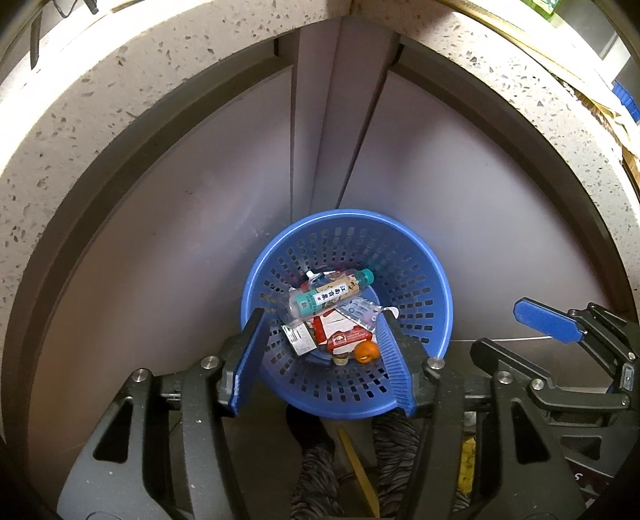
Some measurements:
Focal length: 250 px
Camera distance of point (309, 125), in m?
The depth is 0.214 m.
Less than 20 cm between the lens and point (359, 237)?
no
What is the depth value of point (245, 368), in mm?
It's roughly 80 mm from the lens.
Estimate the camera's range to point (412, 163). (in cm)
Somewhere near 20.8 cm.
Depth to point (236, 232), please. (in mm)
It's 232 mm away.
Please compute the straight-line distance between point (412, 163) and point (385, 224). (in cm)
Looks like 9.7 cm.
